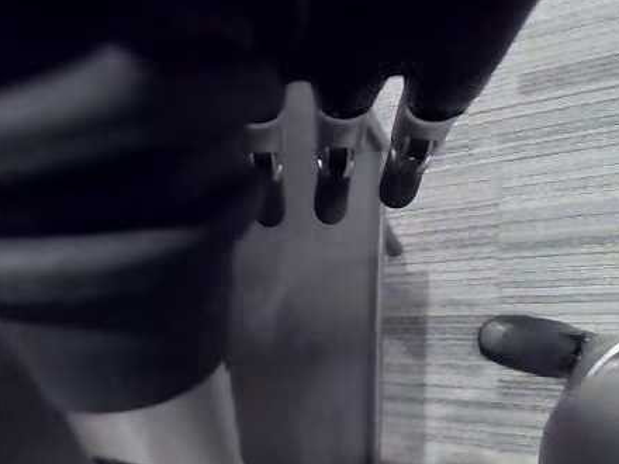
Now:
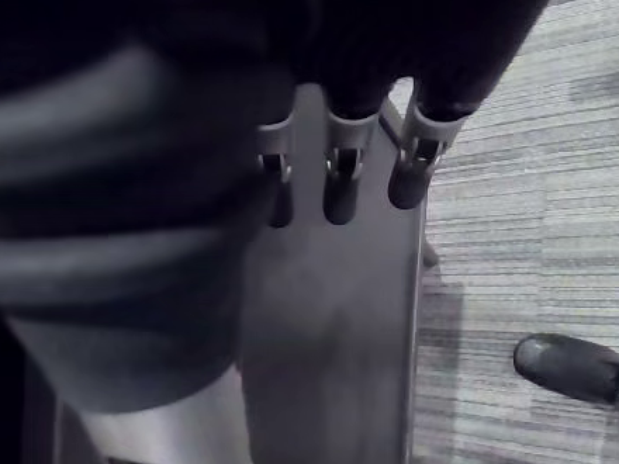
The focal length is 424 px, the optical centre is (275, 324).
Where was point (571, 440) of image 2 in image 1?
[537, 417]
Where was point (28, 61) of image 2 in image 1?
on the gripper
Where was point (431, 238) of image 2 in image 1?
[396, 228]
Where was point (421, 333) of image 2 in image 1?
[389, 322]
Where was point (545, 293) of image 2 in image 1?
[504, 276]
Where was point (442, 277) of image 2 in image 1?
[407, 266]
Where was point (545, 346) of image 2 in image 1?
[506, 326]
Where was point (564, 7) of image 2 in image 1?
hidden
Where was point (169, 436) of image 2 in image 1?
moved
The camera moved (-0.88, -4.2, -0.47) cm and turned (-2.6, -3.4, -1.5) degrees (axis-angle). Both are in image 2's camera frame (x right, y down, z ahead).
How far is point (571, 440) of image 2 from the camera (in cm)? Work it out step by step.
Same point in image 1: (537, 417)
Lens distortion: small
Corrected for the turn = (537, 417) rotated by (2.6, 3.4, 1.5) degrees = (568, 408)
Parallax in y = 408 − 440 = -32 px
Pixels from centre = 408 − 324 = 84 px
Depth = (focal length × move down − pixels from centre × move ahead) ÷ parallax = (424 × (-4.2) − 84 × (-0.47)) ÷ (-32) = (-1780.8 − (-39.48)) ÷ (-32) = -1741.32 ÷ (-32) = 54.4 cm
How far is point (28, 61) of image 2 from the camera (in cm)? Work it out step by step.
Same point in image 1: it moves with the camera, so can't triangulate
Depth by eye ≈ 3.9 cm
